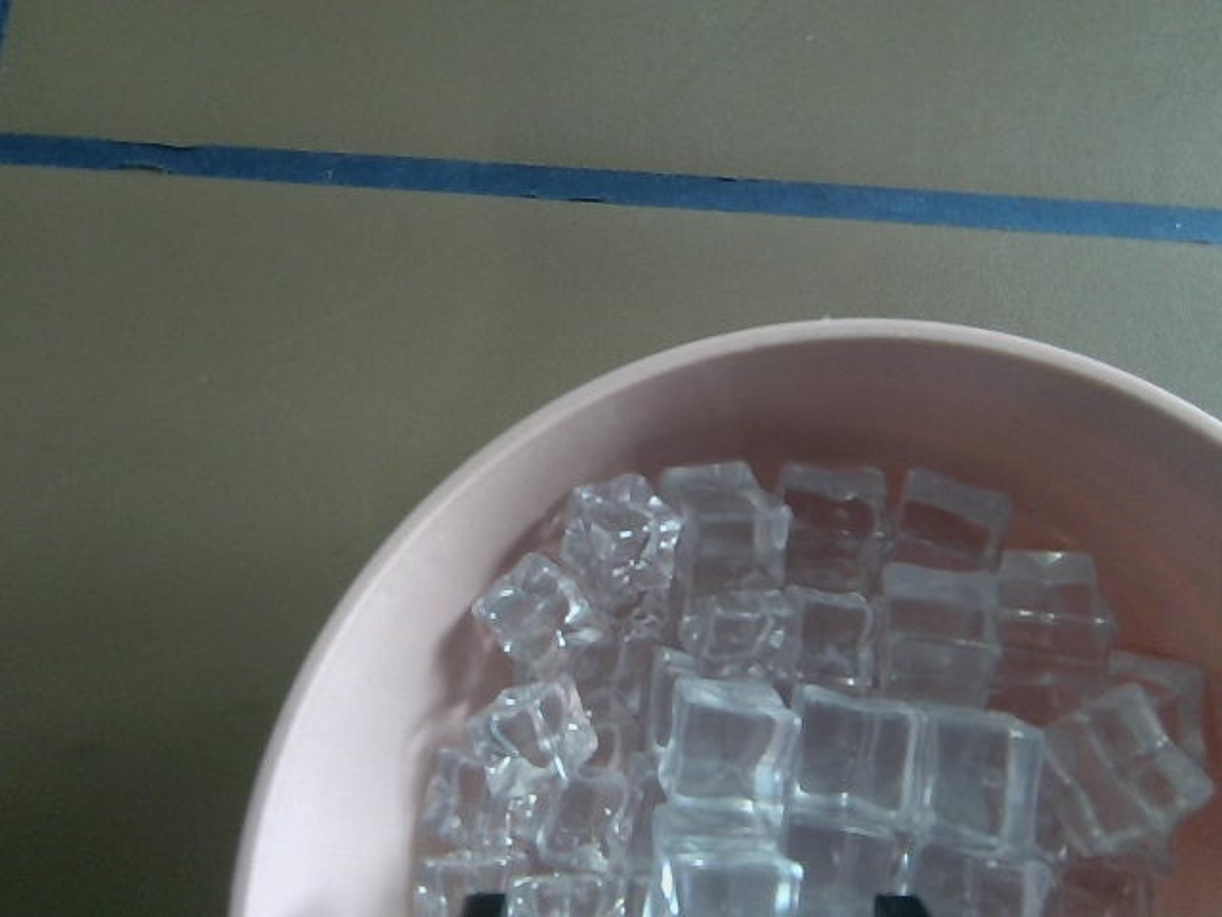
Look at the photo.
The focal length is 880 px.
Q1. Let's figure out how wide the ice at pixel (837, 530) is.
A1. 2.0 cm

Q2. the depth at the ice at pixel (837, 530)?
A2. 19.4 cm

